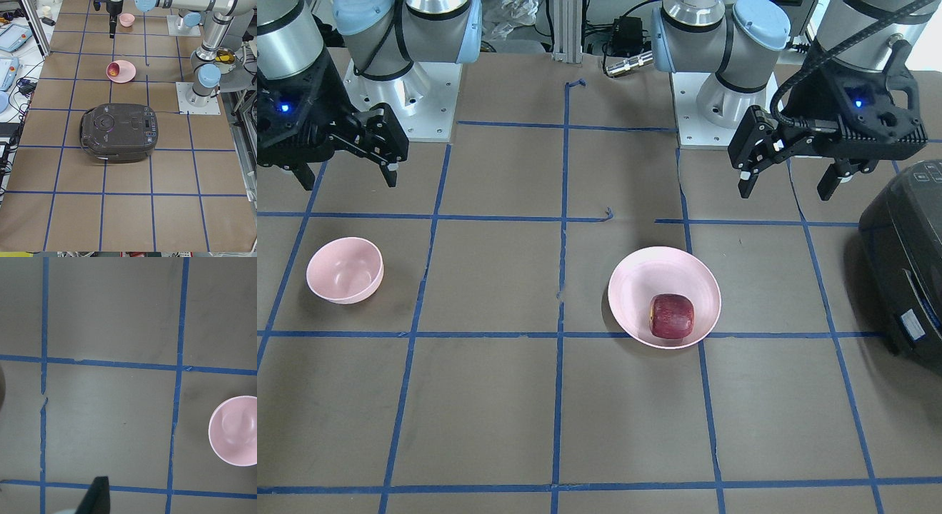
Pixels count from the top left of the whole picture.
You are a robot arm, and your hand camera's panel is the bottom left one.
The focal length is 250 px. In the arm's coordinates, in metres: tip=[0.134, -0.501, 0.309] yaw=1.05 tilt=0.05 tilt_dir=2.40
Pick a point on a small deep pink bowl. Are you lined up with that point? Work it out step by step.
Small deep pink bowl: pixel (244, 430)
Spot straight below the gripper: (172, 410)
Gap right in the picture ≈ 0.132 m
Gap up in the picture ≈ -0.041 m
Picture right, in the arm's axes = (cos(yaw), sin(yaw)) = (cos(1.05), sin(1.05)) = (0.498, 0.867)
Picture up, in the arm's axes = (-sin(yaw), cos(yaw)) = (-0.867, 0.498)
Move = gap right × picture right + gap up × picture up = 0.132 × (0.498, 0.867) + (-0.041) × (-0.867, 0.498) = (0.101, 0.094) m
New position = tip + move = (0.134, -0.501) + (0.101, 0.094) = (0.235, -0.407) m
Length of the move = √(0.101² + 0.094²) = 0.138 m
Lined up (within 0.02 m)? 0.138 ≥ 0.02, so no
